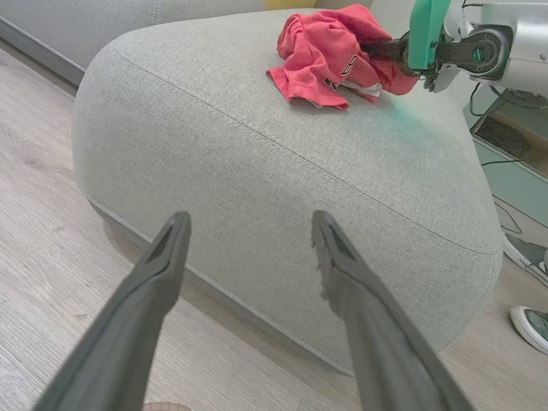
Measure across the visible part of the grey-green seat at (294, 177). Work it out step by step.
True size: about 51.9 cm
Edges: (91, 62), (491, 289)
Size in pixels = sqrt((491 - 91)^2 + (289 - 62)^2) = 460 px
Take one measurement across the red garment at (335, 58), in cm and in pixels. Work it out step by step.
True size: about 15.0 cm
Edges: (268, 69), (392, 50)
Size in pixels = sqrt((392 - 268)^2 + (69 - 50)^2) = 125 px
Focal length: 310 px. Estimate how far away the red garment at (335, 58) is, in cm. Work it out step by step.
Distance = focal length * true size / size in pixels = 310 * 15.0 / 125 = 37.2 cm
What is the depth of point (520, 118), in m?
1.254
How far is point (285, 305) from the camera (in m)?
0.370
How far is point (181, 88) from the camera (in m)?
0.334
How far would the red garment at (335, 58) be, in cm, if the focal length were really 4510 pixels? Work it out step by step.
Distance = focal length * true size / size in pixels = 4510 * 15.0 / 125 = 541.2 cm
